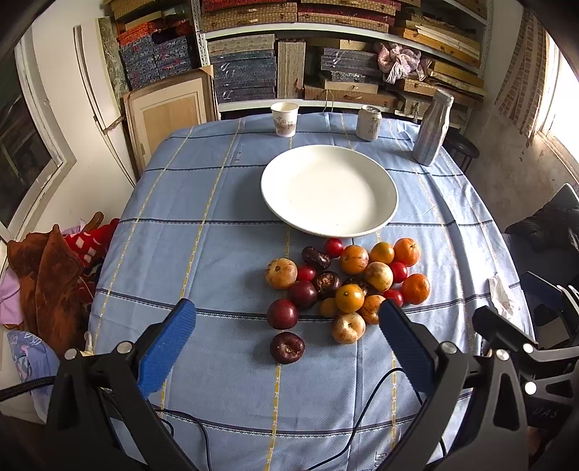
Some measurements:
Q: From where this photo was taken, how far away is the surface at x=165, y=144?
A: 562 mm
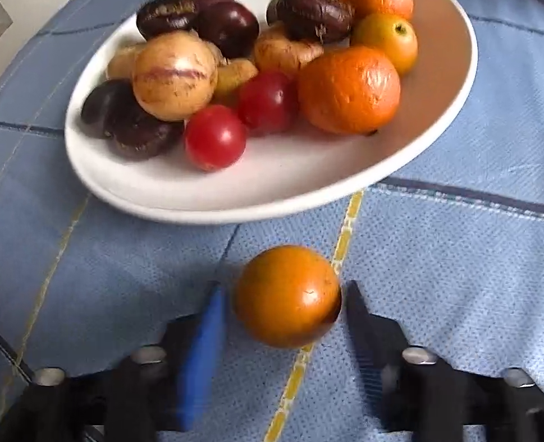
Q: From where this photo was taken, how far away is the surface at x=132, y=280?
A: 164 mm
